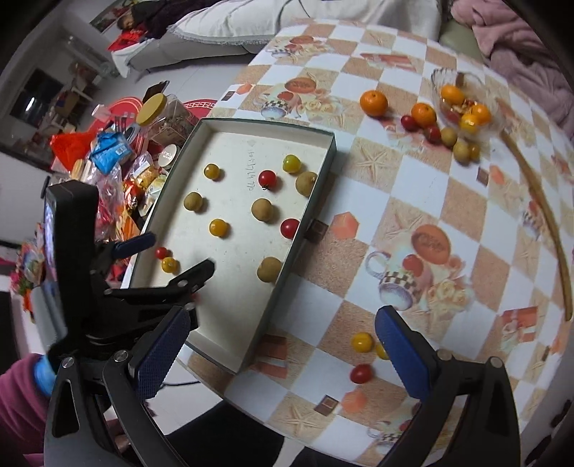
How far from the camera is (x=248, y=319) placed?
0.244 metres

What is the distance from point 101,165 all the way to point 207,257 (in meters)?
0.551

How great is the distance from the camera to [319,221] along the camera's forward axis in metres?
0.245

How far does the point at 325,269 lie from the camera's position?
0.234 metres

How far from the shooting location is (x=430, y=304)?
0.636 ft

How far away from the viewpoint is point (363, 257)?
22.4 cm

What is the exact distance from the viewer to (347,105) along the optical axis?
0.258 m

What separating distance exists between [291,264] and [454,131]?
27.3 cm

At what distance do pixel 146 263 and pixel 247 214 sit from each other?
0.579 ft

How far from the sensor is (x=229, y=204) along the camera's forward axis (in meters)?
0.275

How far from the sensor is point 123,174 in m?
0.525

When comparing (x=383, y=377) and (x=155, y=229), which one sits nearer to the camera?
(x=383, y=377)

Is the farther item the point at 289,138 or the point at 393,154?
the point at 289,138

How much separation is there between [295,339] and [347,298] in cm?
7.4

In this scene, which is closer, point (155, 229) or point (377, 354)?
point (377, 354)

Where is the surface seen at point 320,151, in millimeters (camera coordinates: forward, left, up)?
(256, -48, 117)

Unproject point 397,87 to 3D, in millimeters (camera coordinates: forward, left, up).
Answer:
(240, -178, 243)

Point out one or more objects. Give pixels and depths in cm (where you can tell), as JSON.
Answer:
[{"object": "thin wooden stick", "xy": [551, 223]}, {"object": "shallow white tray", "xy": [312, 200], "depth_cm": 22.5}]
